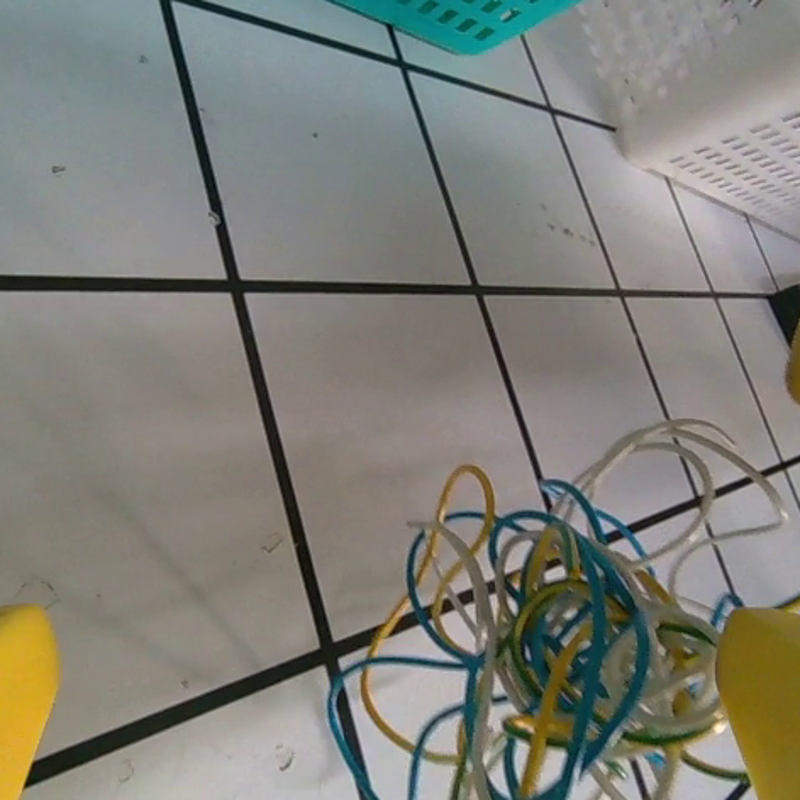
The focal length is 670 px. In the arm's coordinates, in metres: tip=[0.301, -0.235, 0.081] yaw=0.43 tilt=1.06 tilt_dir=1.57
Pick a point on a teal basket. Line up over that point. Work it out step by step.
Teal basket: pixel (458, 19)
Where the gripper would land: (186, 668)
Gap right in the picture ≈ 0.067 m
Gap up in the picture ≈ 0.240 m
Picture right, in the arm's axes = (cos(yaw), sin(yaw)) = (cos(0.43), sin(0.43)) = (0.909, 0.417)
Picture up, in the arm's axes = (-sin(yaw), cos(yaw)) = (-0.417, 0.909)
Move = gap right * picture right + gap up * picture up = 0.067 * (0.909, 0.417) + 0.240 * (-0.417, 0.909) = (-0.039, 0.246) m
New position = tip + move = (0.301, -0.235) + (-0.039, 0.246) = (0.262, 0.011) m
Distance to move = sqrt((-0.039)^2 + 0.246^2) = 0.249 m
Lined up before moving (within 0.02 m)? 0.249 >= 0.02, so no
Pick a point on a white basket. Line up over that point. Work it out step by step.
White basket: pixel (787, 122)
Where the gripper would land: (186, 668)
Gap right in the picture ≈ 0.226 m
Gap up in the picture ≈ 0.242 m
Picture right, in the arm's axes = (cos(yaw), sin(yaw)) = (cos(0.43), sin(0.43)) = (0.909, 0.417)
Picture up, in the arm's axes = (-sin(yaw), cos(yaw)) = (-0.417, 0.909)
Move = gap right * picture right + gap up * picture up = 0.226 * (0.909, 0.417) + 0.242 * (-0.417, 0.909) = (0.105, 0.314) m
New position = tip + move = (0.301, -0.235) + (0.105, 0.314) = (0.406, 0.079) m
Distance to move = sqrt(0.105^2 + 0.314^2) = 0.331 m
Lined up before moving (within 0.02 m)? 0.331 >= 0.02, so no
